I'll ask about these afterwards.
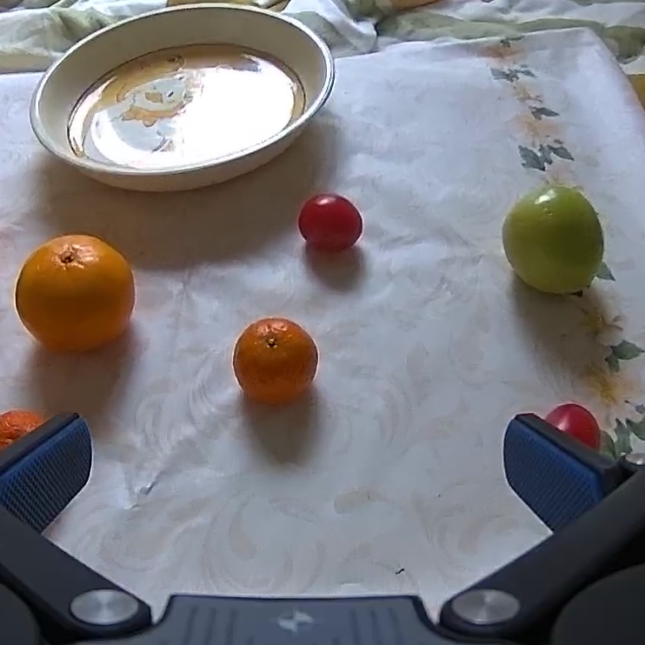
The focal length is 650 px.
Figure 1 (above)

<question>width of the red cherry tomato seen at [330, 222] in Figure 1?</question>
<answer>Close to 3.2 centimetres.</answer>
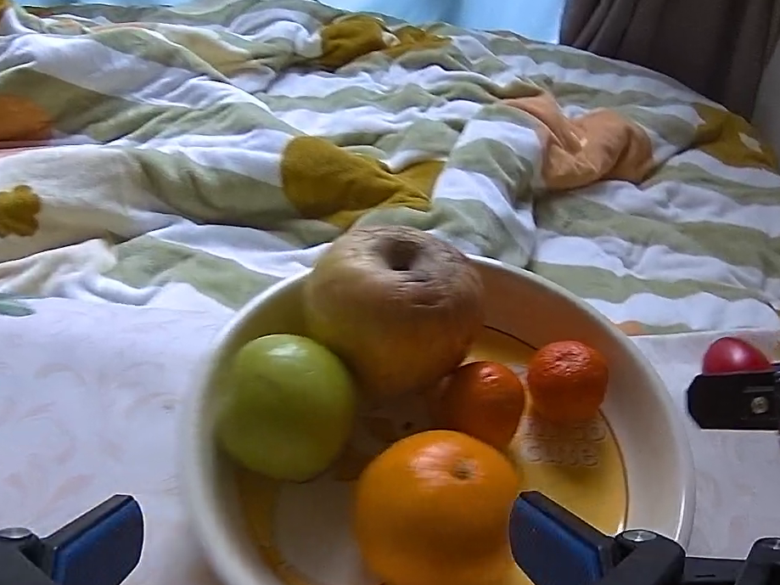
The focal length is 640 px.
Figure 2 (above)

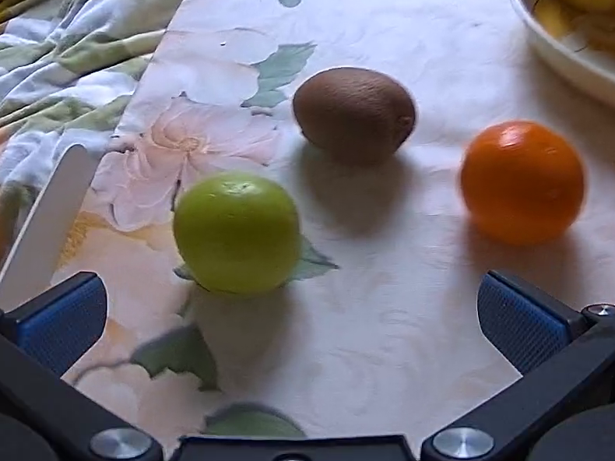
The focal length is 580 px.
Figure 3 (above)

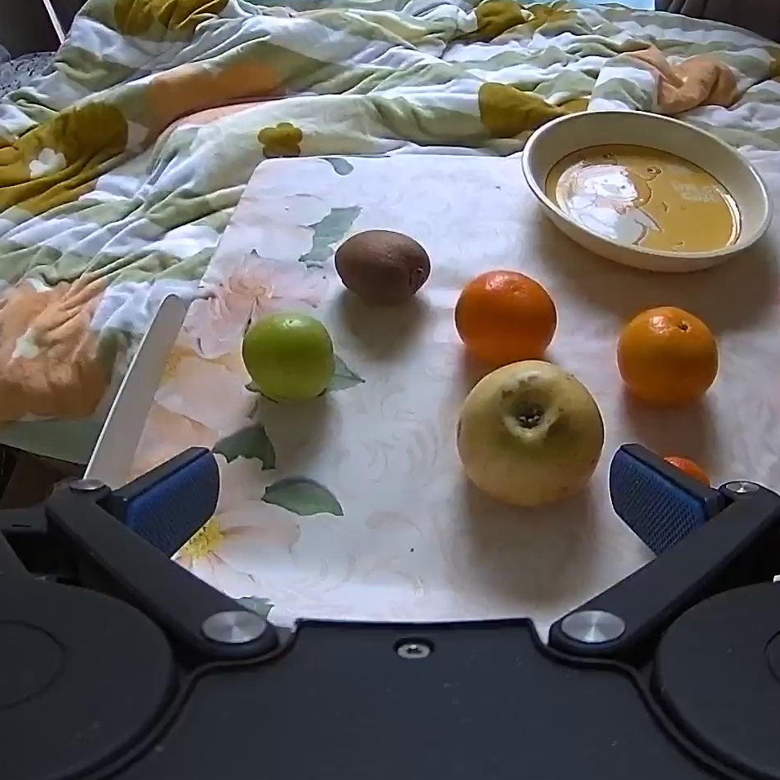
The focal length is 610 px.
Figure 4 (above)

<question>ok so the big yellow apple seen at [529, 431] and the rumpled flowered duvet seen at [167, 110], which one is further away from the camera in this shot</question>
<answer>The rumpled flowered duvet, by depth.</answer>
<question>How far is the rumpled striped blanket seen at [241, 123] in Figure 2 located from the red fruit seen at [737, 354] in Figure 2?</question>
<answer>The distance is about 62.2 centimetres.</answer>
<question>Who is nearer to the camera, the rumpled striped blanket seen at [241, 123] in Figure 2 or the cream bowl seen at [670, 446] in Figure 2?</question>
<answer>The cream bowl.</answer>
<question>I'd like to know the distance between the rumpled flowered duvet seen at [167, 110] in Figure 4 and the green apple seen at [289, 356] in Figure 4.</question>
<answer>The distance is about 78.4 centimetres.</answer>
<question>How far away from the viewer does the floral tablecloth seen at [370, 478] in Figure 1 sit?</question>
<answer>Roughly 26.2 centimetres.</answer>
